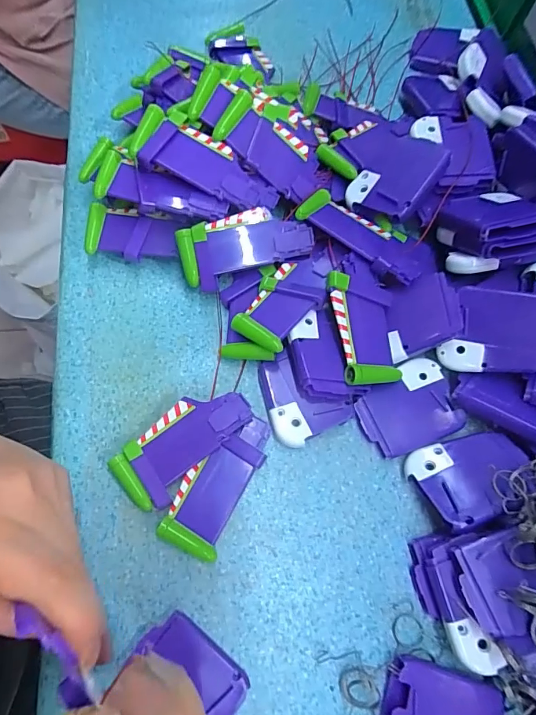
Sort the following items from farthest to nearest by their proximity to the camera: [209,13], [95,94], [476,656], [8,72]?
[8,72] → [209,13] → [95,94] → [476,656]

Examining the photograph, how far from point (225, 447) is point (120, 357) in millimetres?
97

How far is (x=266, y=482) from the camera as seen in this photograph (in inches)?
10.61

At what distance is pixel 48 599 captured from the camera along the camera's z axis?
0.144 m

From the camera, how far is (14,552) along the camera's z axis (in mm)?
145

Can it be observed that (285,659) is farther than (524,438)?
No

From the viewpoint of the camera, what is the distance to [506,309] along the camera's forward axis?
27.4 cm

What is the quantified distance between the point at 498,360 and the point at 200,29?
0.395m

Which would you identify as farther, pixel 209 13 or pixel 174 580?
pixel 209 13

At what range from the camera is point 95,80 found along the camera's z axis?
0.384 meters

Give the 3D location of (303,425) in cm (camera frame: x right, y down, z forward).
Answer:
(2.2, 4.4, 27.3)

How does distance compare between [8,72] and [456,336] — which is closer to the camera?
[456,336]

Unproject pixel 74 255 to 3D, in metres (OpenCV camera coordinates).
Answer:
(-0.145, -0.075, 0.317)

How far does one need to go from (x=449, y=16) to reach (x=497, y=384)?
0.396 m

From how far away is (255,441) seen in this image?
0.271 metres

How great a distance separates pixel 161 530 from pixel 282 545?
0.073 meters

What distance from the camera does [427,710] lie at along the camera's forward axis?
8.64 inches

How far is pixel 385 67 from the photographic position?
0.407m

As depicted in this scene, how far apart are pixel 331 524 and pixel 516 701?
124 mm

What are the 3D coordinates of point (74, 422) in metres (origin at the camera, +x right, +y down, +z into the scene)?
(-0.127, 0.043, 0.272)

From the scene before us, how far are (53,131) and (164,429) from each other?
0.669 meters

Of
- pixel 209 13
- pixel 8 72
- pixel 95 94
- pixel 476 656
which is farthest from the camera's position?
pixel 8 72

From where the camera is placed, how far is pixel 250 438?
271mm
